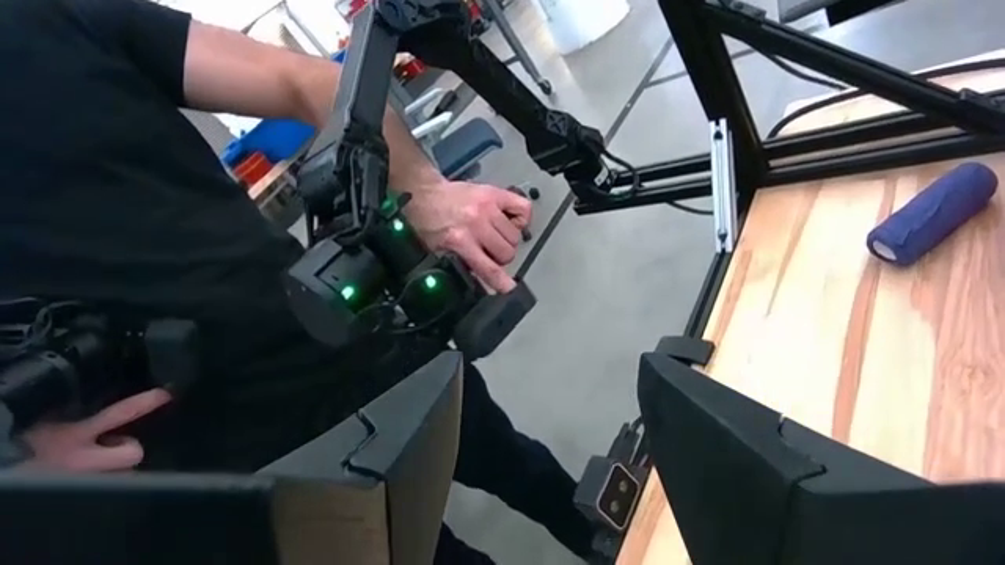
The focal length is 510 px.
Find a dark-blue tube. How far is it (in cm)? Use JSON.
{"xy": [908, 234], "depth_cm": 43.2}
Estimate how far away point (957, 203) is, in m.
0.430
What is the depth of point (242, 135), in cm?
285.7
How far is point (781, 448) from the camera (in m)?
0.064
